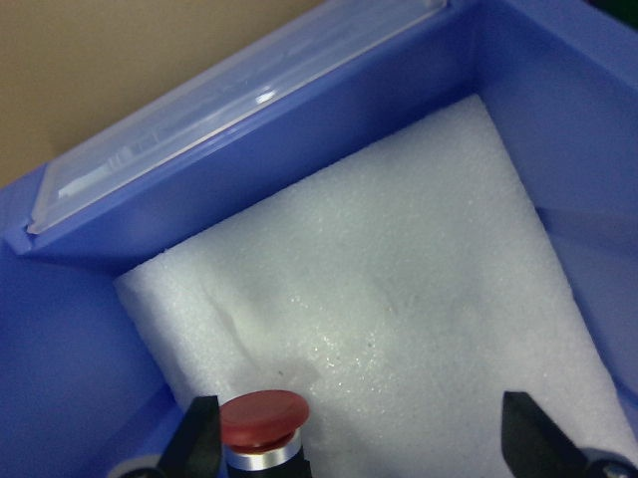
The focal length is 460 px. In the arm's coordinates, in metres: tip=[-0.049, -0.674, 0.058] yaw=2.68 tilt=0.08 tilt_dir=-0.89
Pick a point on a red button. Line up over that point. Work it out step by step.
Red button: at (257, 418)
Going straight down, the gripper lands at: (358, 374)
Error right in the image ≈ -0.035 m
Error up in the image ≈ -0.005 m
Image right, in the arm's axes = (cos(yaw), sin(yaw)) = (cos(2.68), sin(2.68)) = (-0.895, 0.445)
Image up, in the arm's axes = (-sin(yaw), cos(yaw)) = (-0.445, -0.895)
Move = error right * image right + error up * image up = -0.035 * (-0.895, 0.445) + (-0.005) * (-0.445, -0.895) = (0.034, -0.011) m
Target = tip + move = (-0.049, -0.674) + (0.034, -0.011) = (-0.015, -0.685) m
Length of the move = sqrt(0.034^2 + (-0.011)^2) = 0.036 m
Lined up before moving (within 0.02 m)? 0.036 >= 0.02, so no
